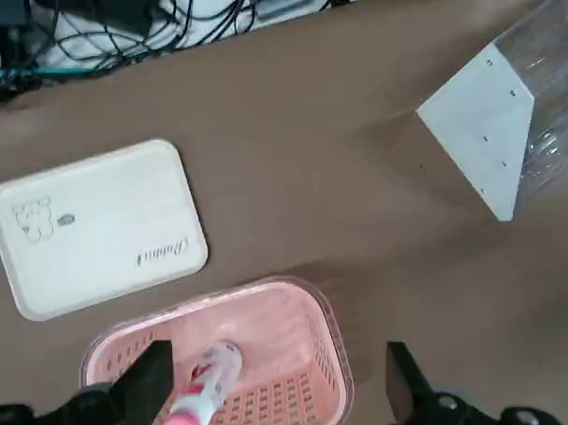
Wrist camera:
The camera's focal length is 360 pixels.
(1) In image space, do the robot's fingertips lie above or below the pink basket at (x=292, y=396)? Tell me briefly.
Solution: In the picture, the robot's fingertips are above the pink basket at (x=292, y=396).
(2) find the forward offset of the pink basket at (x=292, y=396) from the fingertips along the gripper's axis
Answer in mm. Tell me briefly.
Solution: Approx. 334 mm.
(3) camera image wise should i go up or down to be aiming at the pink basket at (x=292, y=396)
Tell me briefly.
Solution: The gripper should go down.
